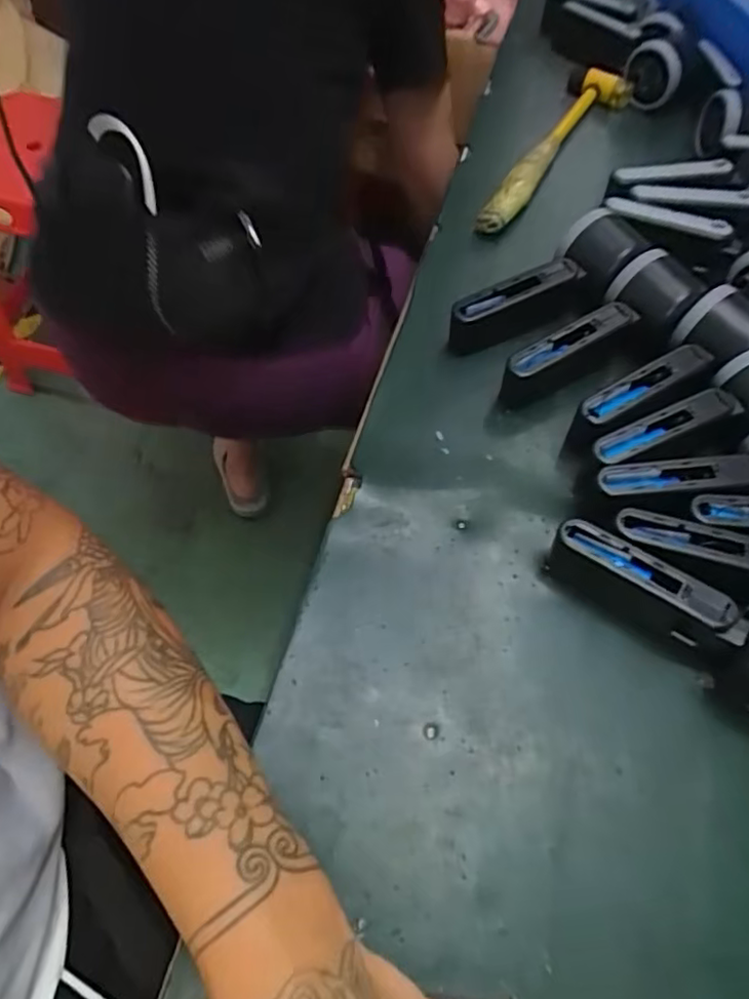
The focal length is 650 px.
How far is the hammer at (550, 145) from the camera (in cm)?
61.4
